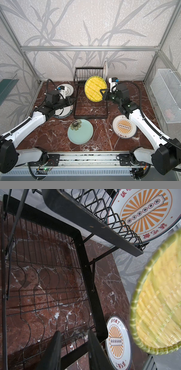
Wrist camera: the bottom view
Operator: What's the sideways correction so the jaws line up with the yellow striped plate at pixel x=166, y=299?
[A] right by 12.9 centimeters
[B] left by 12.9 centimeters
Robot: [A] right by 12.9 centimeters
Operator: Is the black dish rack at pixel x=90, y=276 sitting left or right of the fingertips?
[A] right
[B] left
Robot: [A] right
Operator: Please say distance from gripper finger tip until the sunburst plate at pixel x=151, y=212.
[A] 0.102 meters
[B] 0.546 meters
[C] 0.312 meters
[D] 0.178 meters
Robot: [C] 0.312 meters
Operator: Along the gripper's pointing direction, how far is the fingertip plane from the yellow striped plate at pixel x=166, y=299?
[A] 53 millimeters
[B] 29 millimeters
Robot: [A] 53 millimeters
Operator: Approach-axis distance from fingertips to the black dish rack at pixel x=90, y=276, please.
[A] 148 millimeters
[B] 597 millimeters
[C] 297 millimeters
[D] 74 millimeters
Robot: [C] 297 millimeters
